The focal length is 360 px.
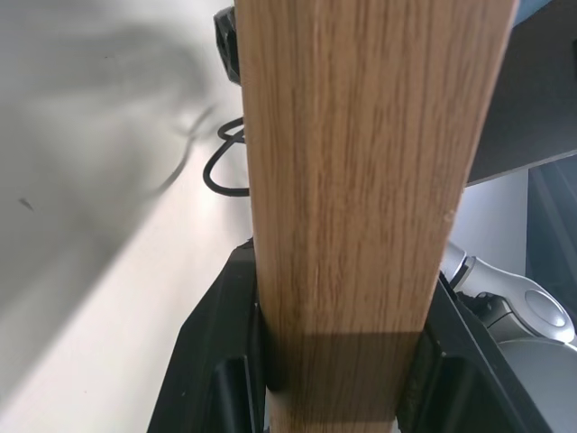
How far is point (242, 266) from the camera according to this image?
75 millimetres

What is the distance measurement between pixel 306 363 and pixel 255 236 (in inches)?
1.00

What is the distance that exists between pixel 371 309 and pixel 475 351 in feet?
0.06

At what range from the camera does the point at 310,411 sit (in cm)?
7.1

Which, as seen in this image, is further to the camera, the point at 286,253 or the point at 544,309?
the point at 544,309

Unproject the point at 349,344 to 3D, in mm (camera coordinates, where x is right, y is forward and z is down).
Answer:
(11, 62, 22)

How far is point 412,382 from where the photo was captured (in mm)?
65

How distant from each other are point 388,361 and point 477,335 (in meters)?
0.02

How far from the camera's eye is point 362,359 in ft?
0.21

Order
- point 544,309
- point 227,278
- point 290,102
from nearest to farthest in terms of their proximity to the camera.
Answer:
point 290,102, point 227,278, point 544,309

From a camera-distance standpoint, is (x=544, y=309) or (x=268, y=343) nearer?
(x=268, y=343)

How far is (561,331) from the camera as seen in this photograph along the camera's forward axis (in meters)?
0.28

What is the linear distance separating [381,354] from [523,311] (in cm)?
29.3

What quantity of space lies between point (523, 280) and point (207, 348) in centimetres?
35.0

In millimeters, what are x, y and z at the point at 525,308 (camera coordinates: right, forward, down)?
(199, 293, 75)

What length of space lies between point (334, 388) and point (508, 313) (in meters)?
0.28

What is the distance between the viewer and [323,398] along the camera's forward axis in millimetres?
69

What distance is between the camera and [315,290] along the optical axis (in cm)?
5.7

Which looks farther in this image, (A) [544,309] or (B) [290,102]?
(A) [544,309]

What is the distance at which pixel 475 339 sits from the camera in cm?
6.0

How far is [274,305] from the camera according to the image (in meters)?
0.06

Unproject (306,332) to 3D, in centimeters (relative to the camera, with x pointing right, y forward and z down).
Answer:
(0.3, 6.0, 2.0)

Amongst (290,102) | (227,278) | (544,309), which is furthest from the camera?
(544,309)
